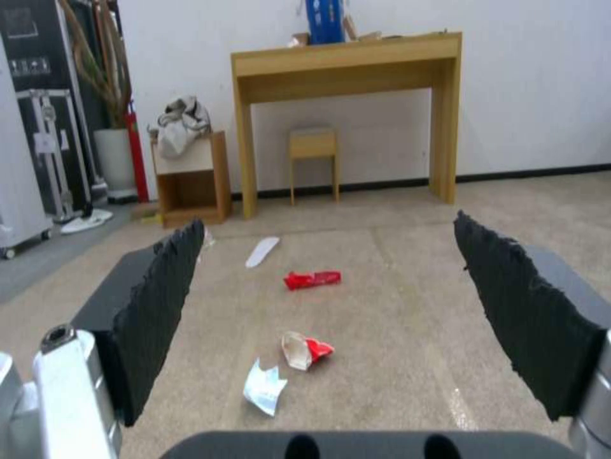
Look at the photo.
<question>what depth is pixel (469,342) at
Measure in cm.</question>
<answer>90.2 cm</answer>
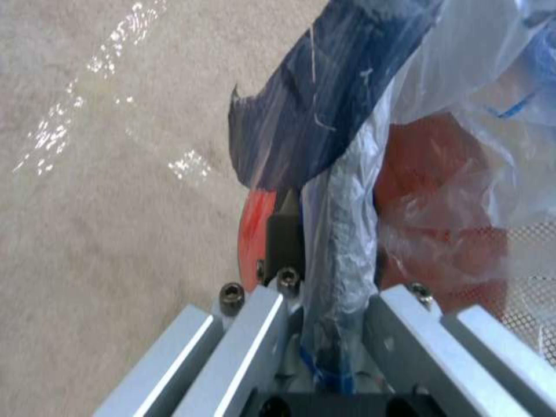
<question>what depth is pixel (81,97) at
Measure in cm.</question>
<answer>40.7 cm</answer>
